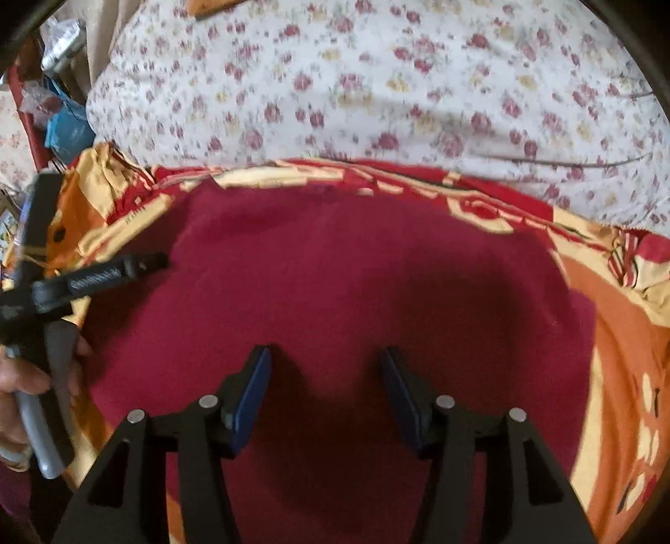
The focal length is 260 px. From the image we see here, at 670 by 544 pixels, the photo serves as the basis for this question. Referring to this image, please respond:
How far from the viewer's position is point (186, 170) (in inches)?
15.00

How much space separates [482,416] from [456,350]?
46 millimetres

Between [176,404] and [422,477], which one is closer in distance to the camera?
[422,477]

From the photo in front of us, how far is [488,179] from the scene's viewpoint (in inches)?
9.51

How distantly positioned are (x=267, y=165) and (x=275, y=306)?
0.264 m

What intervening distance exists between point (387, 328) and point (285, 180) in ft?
0.795

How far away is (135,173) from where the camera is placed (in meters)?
0.405

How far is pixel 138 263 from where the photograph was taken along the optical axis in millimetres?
143

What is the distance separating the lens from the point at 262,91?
276mm

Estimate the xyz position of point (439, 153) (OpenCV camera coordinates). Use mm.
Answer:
(137, -155, 251)

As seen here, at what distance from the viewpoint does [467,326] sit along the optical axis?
0.115 metres

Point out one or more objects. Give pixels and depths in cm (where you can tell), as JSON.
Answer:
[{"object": "blanket", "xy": [619, 355]}, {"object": "dark red garment", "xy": [335, 268], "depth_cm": 14.8}]

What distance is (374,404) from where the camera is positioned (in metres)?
0.103

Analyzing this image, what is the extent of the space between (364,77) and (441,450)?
34.5 centimetres

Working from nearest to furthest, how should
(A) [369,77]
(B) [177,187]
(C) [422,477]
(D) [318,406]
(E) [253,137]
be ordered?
(C) [422,477] < (D) [318,406] < (A) [369,77] < (E) [253,137] < (B) [177,187]

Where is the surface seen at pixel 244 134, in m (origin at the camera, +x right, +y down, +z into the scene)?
(-0.115, -0.220, 0.314)

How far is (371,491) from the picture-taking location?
7.8cm

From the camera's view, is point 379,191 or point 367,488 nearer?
point 367,488
